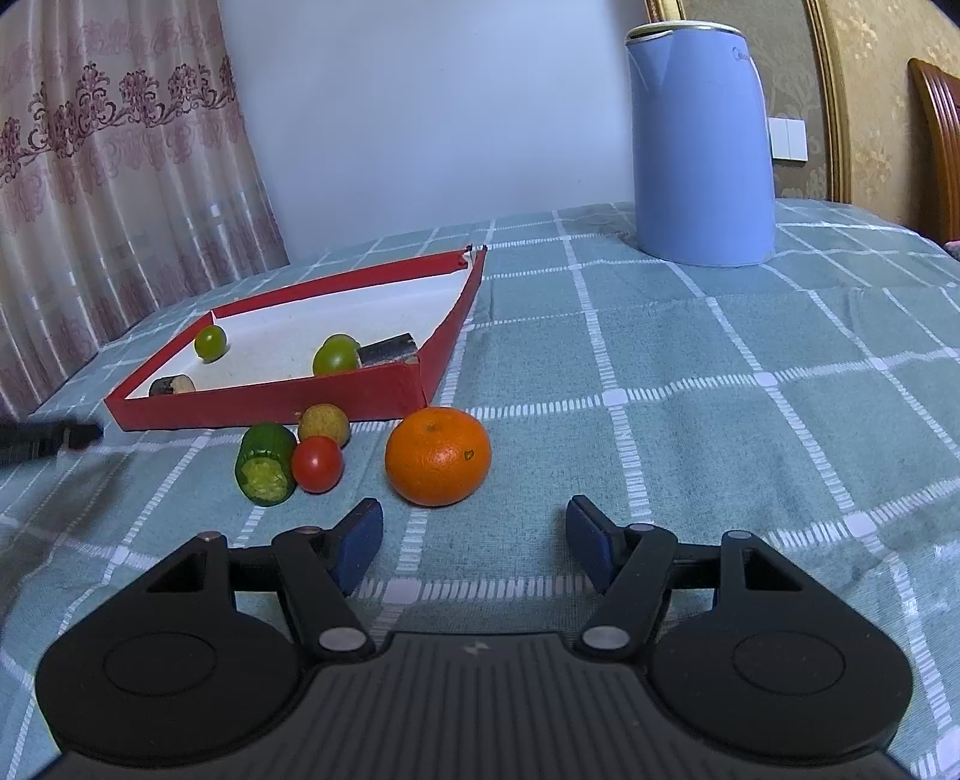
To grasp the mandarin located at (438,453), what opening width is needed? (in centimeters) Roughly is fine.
4 centimeters
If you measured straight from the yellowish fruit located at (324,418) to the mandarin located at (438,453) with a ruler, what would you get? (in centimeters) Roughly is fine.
8 centimeters
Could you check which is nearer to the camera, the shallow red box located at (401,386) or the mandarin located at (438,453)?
The mandarin
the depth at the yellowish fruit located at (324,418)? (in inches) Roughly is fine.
8 inches
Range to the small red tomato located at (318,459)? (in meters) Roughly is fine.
0.20 meters
